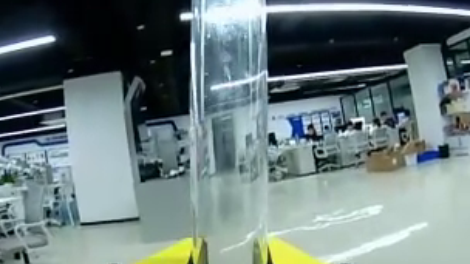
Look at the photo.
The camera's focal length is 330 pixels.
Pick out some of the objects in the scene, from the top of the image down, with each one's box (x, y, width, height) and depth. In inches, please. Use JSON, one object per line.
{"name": "white office chair", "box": [370, 127, 20, 23], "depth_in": 232.8}
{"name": "white office chair", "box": [337, 134, 22, 33], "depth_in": 234.3}
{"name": "white office chair", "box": [312, 136, 30, 35], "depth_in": 236.1}
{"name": "white desk", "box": [281, 144, 34, 32], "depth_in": 235.4}
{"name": "cardboard box", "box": [366, 150, 39, 23], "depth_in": 224.8}

